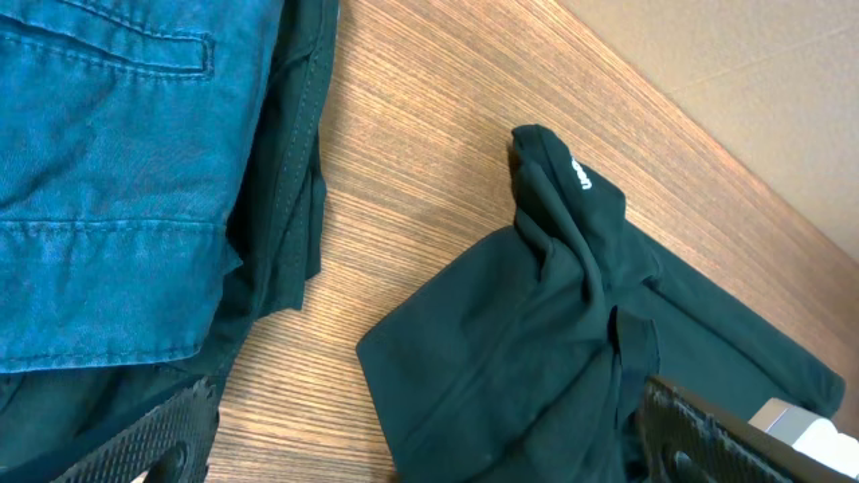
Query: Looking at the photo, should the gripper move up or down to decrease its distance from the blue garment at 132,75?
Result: Up
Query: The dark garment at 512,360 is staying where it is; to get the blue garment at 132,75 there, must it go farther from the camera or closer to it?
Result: Farther
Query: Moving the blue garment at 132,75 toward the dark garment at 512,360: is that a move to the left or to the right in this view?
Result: Right
